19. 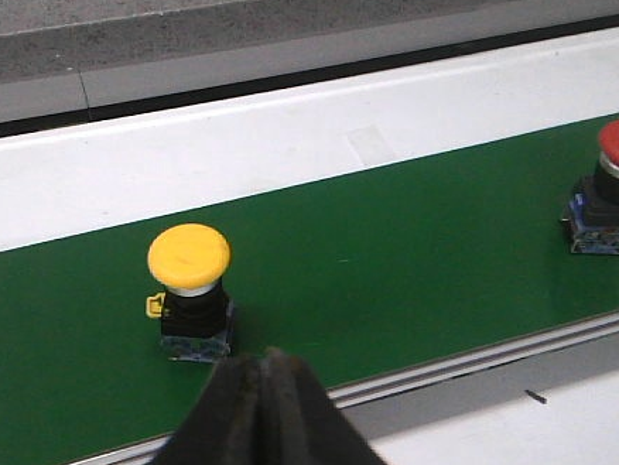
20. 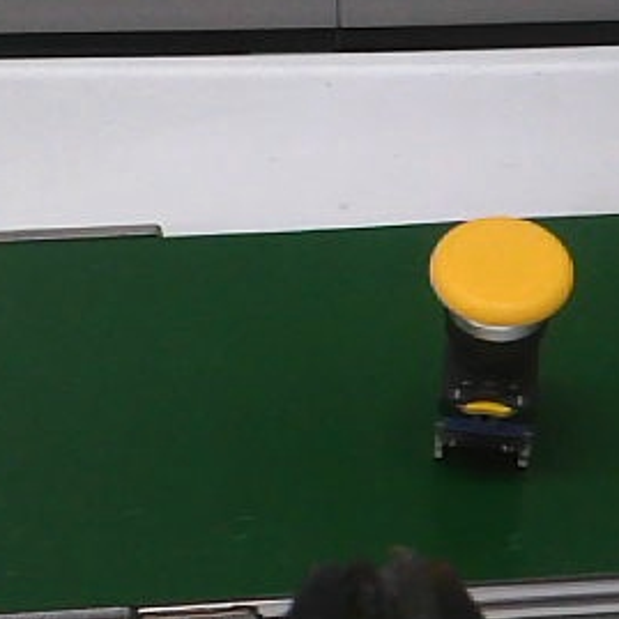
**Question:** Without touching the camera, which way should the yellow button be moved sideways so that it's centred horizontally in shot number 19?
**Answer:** Right.

